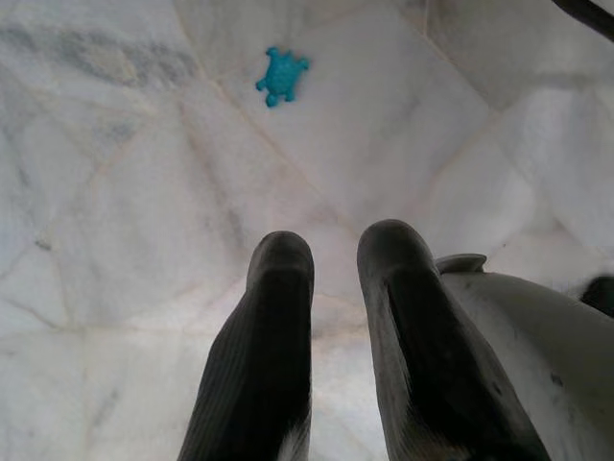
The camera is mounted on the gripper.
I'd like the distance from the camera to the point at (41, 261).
About 689 mm
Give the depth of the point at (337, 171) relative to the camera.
About 616 mm
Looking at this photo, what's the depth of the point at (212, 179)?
About 641 mm
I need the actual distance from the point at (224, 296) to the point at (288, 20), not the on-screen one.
About 458 mm
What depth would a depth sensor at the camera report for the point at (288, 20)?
About 609 mm
